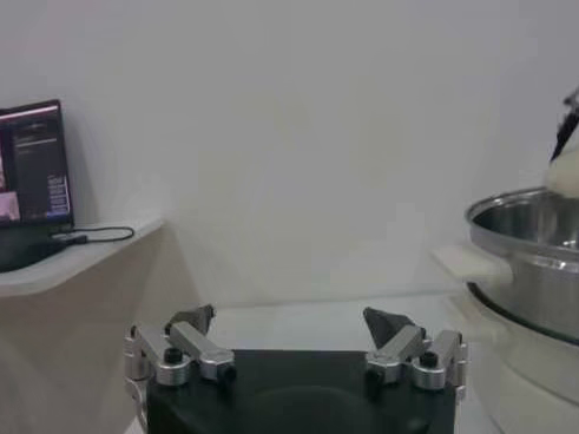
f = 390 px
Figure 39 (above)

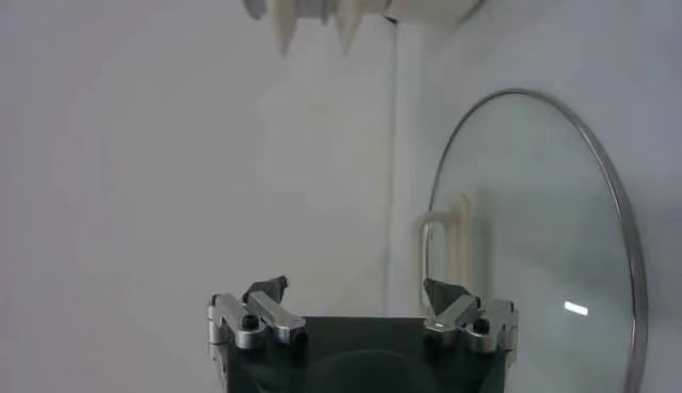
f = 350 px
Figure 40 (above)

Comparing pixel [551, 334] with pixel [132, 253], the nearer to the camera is pixel [551, 334].
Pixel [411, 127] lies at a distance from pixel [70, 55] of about 24.2 in.
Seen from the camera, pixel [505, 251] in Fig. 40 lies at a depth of 11.5 in.
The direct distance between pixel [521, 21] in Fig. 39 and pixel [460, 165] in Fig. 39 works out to 9.7 in.
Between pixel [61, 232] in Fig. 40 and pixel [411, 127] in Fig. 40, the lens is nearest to pixel [411, 127] in Fig. 40.
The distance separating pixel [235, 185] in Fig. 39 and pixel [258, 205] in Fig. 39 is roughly 2.4 in.
